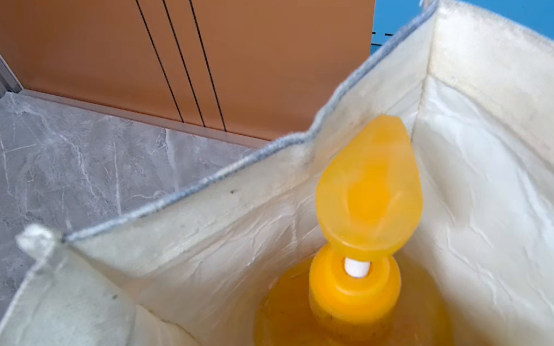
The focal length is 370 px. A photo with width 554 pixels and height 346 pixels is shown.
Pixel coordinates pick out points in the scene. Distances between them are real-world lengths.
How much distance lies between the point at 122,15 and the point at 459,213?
0.479 m

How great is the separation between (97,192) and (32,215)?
0.079 metres

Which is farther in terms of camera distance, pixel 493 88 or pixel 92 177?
pixel 92 177

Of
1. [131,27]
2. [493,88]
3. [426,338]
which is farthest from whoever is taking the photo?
[131,27]

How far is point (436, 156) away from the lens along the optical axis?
0.523ft

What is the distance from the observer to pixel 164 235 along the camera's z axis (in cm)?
12.4

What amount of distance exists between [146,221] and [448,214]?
12.5cm

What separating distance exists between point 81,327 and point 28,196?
1.555 feet

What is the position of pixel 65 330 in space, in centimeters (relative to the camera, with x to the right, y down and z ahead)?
(-5.8, 4.1, 10.4)

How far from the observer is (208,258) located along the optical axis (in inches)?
5.79

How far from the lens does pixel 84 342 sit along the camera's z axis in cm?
10.7

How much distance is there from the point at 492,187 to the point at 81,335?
14.8 centimetres

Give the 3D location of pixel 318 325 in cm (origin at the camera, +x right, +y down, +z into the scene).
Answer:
(1.8, 6.0, 15.0)

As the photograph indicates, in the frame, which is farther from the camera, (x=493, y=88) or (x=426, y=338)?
(x=426, y=338)

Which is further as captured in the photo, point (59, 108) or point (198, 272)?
point (59, 108)

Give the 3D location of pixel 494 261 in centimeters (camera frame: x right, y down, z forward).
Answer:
(8.8, 3.3, 14.0)

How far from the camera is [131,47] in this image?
0.530 m

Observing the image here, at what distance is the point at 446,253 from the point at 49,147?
56.8cm

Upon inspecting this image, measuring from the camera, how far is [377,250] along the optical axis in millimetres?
102

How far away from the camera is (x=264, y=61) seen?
0.460m

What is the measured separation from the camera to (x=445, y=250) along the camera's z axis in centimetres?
16.4

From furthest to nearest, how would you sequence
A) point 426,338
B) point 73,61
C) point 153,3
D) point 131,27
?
1. point 73,61
2. point 131,27
3. point 153,3
4. point 426,338

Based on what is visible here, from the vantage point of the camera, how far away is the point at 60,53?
593 mm
